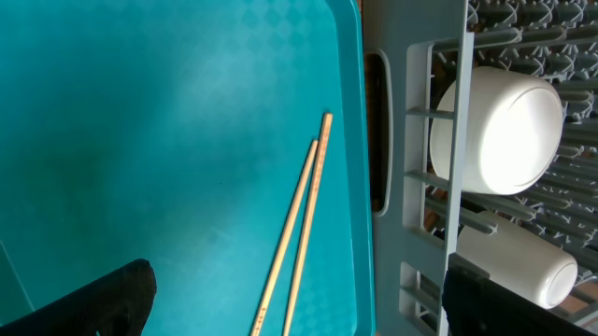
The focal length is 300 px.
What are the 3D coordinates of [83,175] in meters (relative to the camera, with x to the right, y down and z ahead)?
(-0.156, 0.005, 0.217)

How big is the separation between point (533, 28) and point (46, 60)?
0.423 m

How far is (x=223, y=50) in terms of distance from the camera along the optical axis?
231 millimetres

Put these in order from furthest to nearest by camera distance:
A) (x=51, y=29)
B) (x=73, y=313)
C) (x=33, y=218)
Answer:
(x=33, y=218)
(x=51, y=29)
(x=73, y=313)

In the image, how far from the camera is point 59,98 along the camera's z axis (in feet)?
0.656

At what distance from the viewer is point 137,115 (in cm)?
22.0

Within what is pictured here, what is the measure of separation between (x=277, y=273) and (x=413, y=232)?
0.438ft

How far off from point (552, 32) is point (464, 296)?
316 mm

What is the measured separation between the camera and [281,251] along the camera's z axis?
0.291 metres

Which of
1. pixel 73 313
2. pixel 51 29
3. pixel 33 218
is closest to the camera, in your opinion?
pixel 73 313

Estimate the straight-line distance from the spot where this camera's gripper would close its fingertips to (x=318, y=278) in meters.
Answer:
0.237

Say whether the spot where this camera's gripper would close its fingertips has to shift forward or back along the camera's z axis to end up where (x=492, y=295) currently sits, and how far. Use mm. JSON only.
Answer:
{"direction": "back", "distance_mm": 23}

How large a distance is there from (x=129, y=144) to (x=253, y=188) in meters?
0.102

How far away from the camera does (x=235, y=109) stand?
245mm

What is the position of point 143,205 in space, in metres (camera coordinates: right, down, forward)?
(-0.123, 0.029, 0.237)

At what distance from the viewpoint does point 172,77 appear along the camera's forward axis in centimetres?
22.2

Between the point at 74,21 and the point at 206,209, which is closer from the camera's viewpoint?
the point at 74,21

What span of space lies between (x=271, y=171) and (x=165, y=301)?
0.477ft

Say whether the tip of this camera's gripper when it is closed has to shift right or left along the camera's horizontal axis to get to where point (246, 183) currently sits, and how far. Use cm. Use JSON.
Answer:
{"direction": "left", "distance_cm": 4.6}

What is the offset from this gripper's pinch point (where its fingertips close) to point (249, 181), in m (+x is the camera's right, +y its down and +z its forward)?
(-0.044, -0.023, 0.168)

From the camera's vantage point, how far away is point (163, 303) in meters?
0.262

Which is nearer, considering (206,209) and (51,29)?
(51,29)

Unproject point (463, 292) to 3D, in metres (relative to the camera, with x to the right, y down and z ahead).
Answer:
(0.046, 0.035, 0.084)

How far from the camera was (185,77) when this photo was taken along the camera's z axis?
0.226 metres

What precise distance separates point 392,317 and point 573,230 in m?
0.254

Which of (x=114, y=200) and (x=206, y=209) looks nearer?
(x=114, y=200)

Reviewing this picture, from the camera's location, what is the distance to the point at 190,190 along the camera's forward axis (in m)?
0.247
